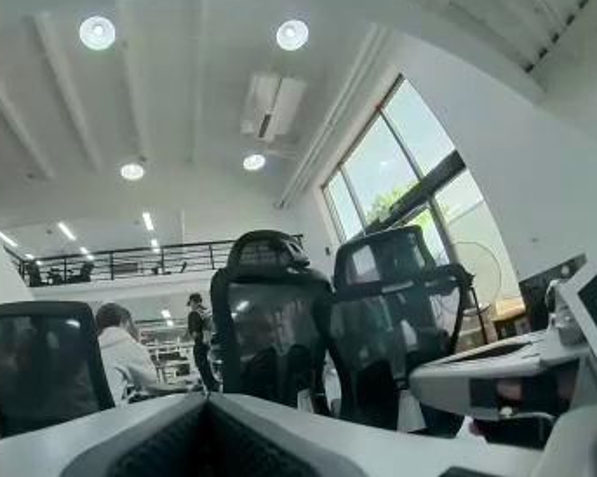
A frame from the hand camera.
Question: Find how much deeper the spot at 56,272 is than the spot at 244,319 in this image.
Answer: Around 330 centimetres deeper.

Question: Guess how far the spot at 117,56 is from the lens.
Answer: The spot at 117,56 sits about 328 centimetres away.

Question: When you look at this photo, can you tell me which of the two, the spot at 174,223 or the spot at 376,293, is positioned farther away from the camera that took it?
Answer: That's the spot at 174,223.

